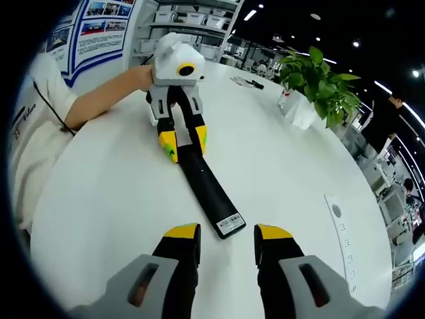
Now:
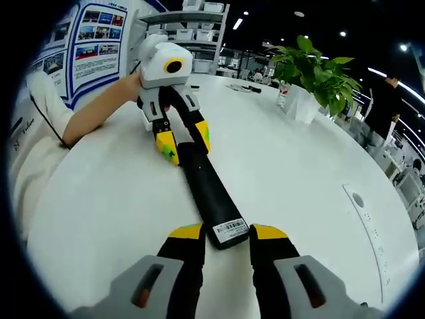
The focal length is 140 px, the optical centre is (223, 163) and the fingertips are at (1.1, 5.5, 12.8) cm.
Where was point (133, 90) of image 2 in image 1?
[143, 82]
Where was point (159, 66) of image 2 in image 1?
[173, 68]
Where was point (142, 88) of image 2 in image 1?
[153, 84]
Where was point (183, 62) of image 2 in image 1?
[195, 67]
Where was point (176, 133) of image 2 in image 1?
[178, 133]
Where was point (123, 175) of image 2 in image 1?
[129, 169]
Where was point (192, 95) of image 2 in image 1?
[198, 98]
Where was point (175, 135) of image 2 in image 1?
[177, 135]
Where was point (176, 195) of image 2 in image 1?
[175, 191]
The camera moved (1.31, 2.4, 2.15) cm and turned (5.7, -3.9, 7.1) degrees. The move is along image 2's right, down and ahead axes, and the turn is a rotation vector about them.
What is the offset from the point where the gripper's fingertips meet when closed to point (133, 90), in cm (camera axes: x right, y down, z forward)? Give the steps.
Match in image 1: (143, 82)
Lens distortion: too large to triangulate
Depth by eye ≈ 18.3 cm
Right of the camera ≈ -15.8 cm
Down from the camera ≈ -12.7 cm
From the fingertips = (right, down, depth) - fingertips = (-15.8, -12.7, 18.3) - (1.1, 5.5, 12.8) = (-16.9, -18.2, 5.5) cm
Between the fingers? no
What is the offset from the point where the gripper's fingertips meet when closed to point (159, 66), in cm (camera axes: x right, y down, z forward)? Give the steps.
Match in image 1: (173, 68)
Lens distortion: too large to triangulate
Depth by eye ≈ 13.9 cm
Right of the camera ≈ -8.5 cm
Down from the camera ≈ -12.8 cm
From the fingertips = (right, down, depth) - fingertips = (-8.5, -12.8, 13.9) - (1.1, 5.5, 12.8) = (-9.6, -18.3, 1.1) cm
Between the fingers? no
